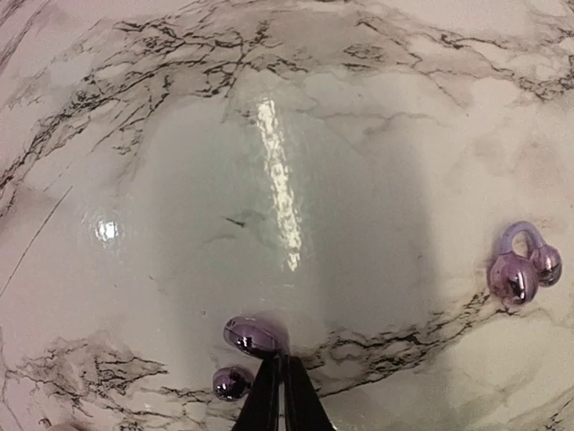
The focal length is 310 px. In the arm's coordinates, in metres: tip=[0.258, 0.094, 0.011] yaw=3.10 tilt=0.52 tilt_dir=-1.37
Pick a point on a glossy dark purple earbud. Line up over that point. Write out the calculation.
Glossy dark purple earbud: at (256, 337)
Spot straight below the gripper: (283, 370)
Offset right in the image ≈ -0.008 m
Offset up in the image ≈ 0.012 m
Image right, in the arm's axes = (cos(yaw), sin(yaw)) = (cos(3.10), sin(3.10)) = (-0.999, 0.042)
Image up, in the arm's axes = (-sin(yaw), cos(yaw)) = (-0.042, -0.999)
Move = offset right × image right + offset up × image up = -0.008 × (-0.999, 0.042) + 0.012 × (-0.042, -0.999) = (0.007, -0.012) m
Goal = tip + move = (0.258, 0.094) + (0.007, -0.012) = (0.265, 0.082) m
Length of the move = √(0.007² + (-0.012)²) = 0.014 m
Lined up before the move (within 0.02 m)? 0.014 < 0.02, so yes
